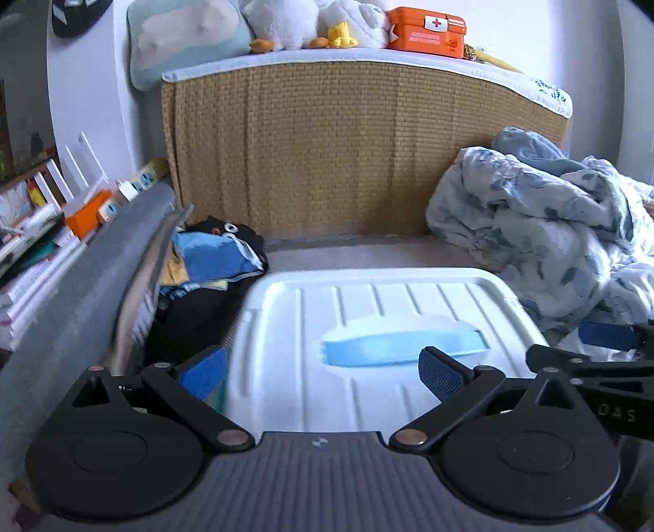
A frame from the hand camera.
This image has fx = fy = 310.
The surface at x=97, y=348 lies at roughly 32 centimeters from the camera.
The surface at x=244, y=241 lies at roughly 62 centimeters from the camera.
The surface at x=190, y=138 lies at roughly 60 centimeters from the camera.
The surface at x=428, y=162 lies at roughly 68 centimeters from the camera.
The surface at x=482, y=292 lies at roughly 28 centimeters from the camera.
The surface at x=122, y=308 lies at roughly 39 centimeters from the camera.
